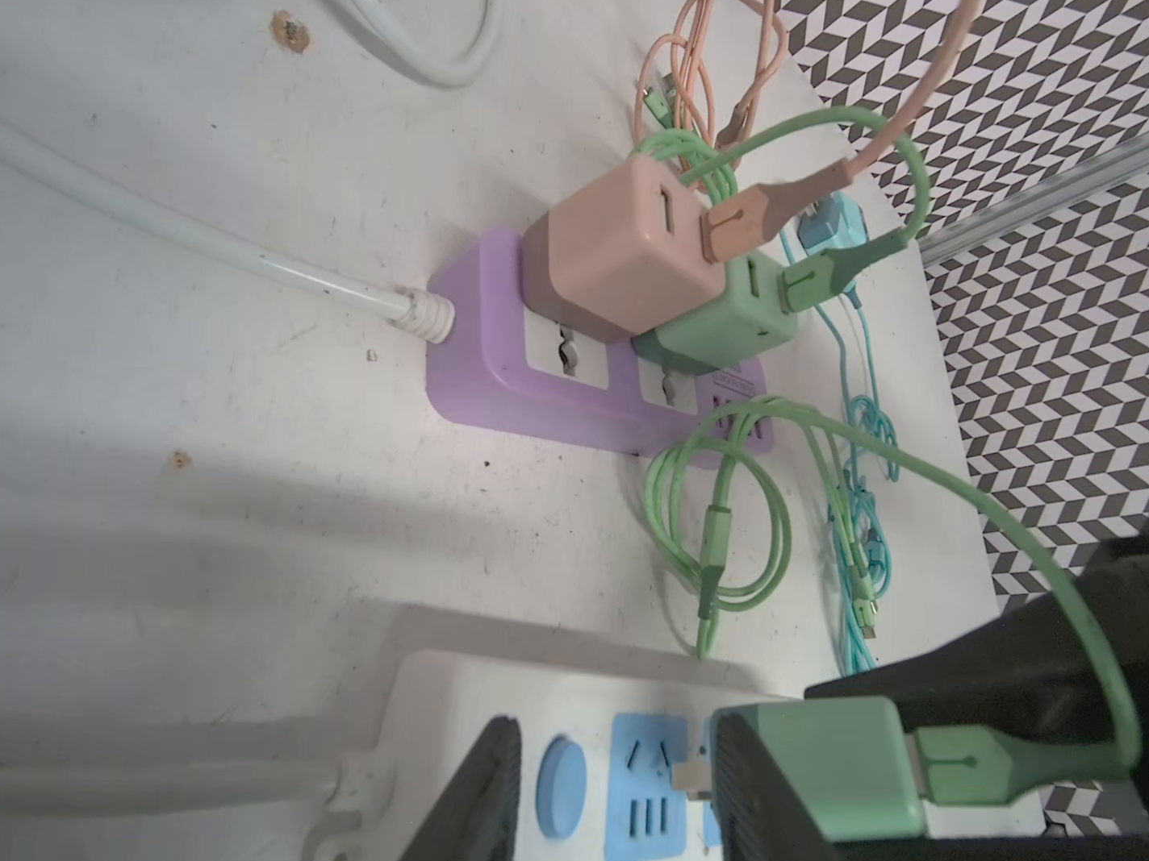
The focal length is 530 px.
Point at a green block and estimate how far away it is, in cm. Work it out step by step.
Location: (738, 323)
Edge pixels: (638, 353), (781, 291)
Apparent span = √((781 - 638)² + (353 - 291)²) = 156 px
Physical span ≈ 5.1 cm
Depth = focal length × physical span / apparent span = 530 × 5.1 / 156 = 17.3 cm
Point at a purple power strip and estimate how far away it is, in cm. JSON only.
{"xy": [491, 391], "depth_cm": 15.3}
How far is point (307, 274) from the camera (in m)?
0.140
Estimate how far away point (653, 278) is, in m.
0.145
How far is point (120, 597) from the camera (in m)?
0.106
